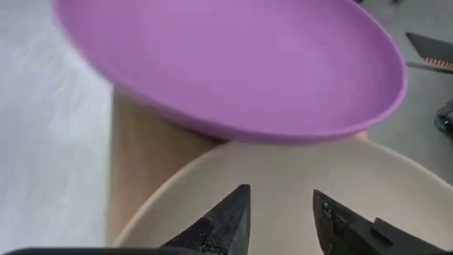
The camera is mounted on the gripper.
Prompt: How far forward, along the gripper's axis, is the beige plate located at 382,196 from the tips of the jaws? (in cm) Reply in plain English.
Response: The forward offset of the beige plate located at 382,196 from the gripper's fingertips along the gripper's axis is 6.8 cm.

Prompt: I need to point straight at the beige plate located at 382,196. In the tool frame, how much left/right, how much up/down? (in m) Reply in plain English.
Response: In the gripper's own frame, pointing the fingers straight at the beige plate located at 382,196 calls for a shift of 0.082 m right and 0.042 m down.

